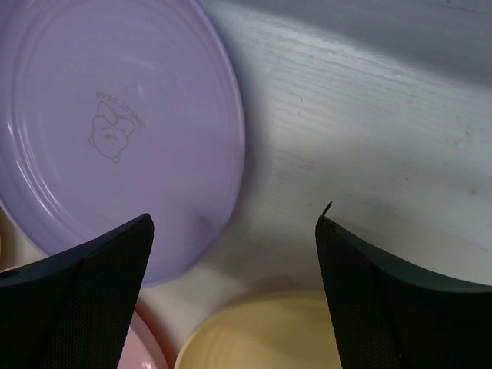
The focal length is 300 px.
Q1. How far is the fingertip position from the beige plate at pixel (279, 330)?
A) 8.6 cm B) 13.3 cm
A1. A) 8.6 cm

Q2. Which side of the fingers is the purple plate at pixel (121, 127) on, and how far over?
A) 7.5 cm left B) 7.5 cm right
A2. A) 7.5 cm left

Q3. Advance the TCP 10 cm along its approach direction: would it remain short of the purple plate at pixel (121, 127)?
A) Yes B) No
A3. B) No

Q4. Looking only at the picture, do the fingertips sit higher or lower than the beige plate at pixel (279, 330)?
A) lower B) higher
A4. B) higher

